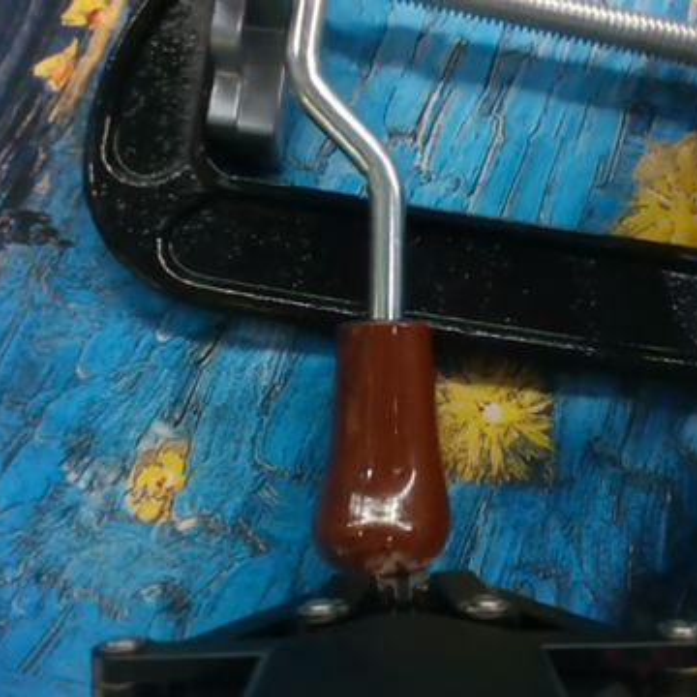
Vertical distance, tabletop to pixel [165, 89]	0.6 in.
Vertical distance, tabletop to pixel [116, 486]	0.0 in.
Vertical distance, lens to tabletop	11.7 in.
